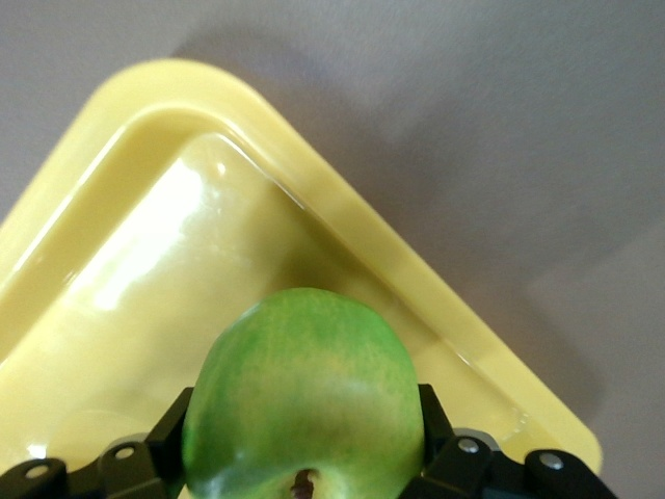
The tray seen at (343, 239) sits 13 centimeters from the camera.
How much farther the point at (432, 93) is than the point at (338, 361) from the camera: 3 centimeters.
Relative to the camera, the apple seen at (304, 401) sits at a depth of 10 centimeters.
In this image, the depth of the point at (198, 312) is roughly 18 centimeters.
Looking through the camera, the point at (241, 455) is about 10 centimeters away.
